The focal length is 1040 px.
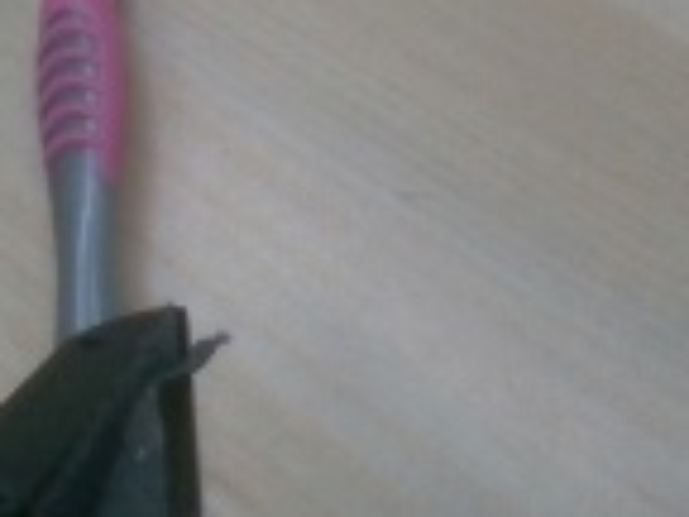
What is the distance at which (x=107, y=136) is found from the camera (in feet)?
0.53

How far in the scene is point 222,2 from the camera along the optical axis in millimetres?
175

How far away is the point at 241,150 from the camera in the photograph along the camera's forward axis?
6.37 inches

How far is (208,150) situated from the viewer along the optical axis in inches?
6.40

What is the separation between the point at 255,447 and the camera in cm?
14.0

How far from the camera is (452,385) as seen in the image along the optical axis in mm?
140

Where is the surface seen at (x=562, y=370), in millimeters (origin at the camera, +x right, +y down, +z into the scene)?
(30, 15, 139)

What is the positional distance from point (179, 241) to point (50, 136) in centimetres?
2.6

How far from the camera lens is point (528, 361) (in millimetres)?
140

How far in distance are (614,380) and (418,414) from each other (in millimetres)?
27

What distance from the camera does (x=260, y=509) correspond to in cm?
13.6

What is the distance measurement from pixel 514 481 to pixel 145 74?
0.287 ft

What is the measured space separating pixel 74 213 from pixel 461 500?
0.07m

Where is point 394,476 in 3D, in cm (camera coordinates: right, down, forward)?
(0.7, 2.9, 13.6)

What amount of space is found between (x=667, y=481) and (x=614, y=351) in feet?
0.06

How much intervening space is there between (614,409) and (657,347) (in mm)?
11

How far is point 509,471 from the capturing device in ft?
0.44

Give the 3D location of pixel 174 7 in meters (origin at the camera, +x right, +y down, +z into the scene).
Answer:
(-0.027, -0.041, 0.176)
